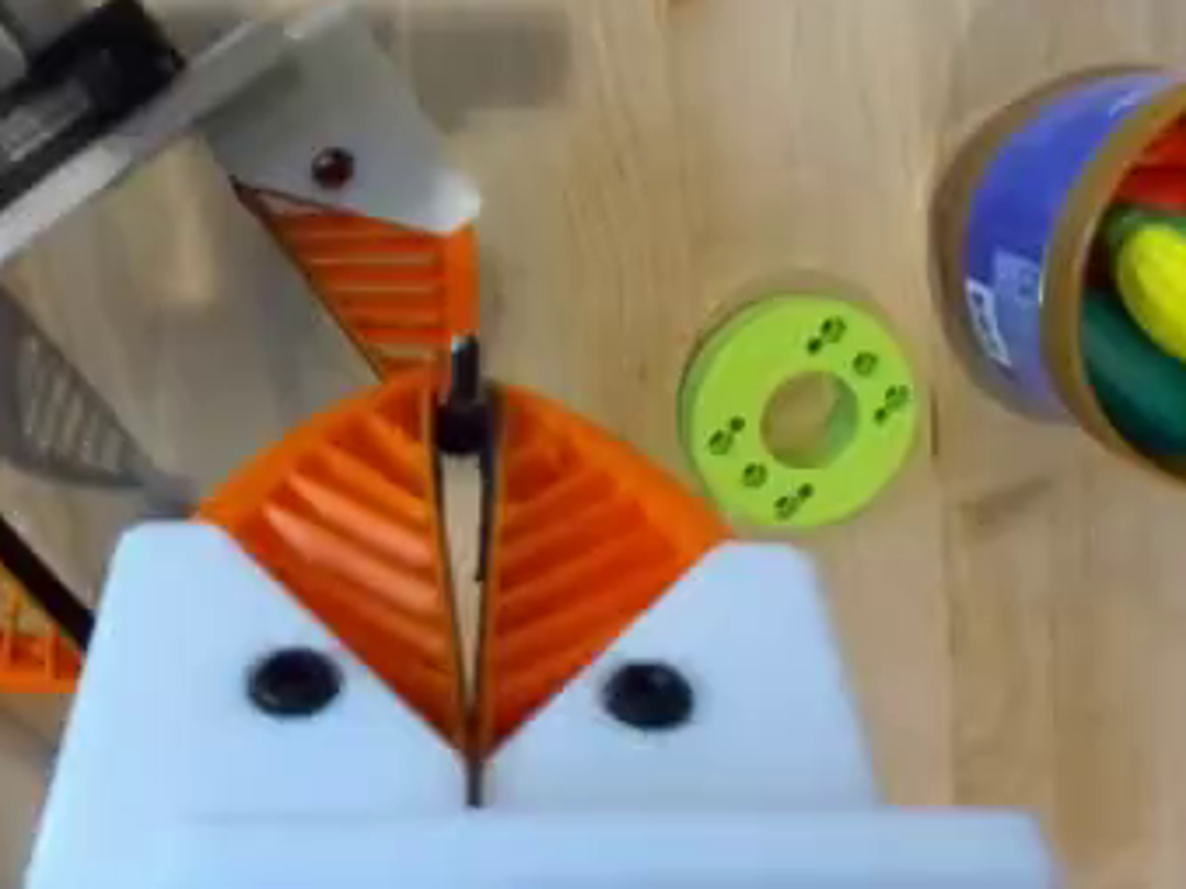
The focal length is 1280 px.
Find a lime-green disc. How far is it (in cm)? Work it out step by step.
Position in the image: (799, 341)
Edge pixels: (693, 468), (901, 353)
Size in the image = sqrt((901 - 693)^2 + (468 - 353)^2) = 238 px
Real size ≈ 8.7 cm
Depth = focal length * real size / size in the image = 1280 * 8.7 / 238 = 46.8 cm
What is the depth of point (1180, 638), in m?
0.545
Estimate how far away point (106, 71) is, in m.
0.239
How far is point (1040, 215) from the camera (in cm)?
40.6
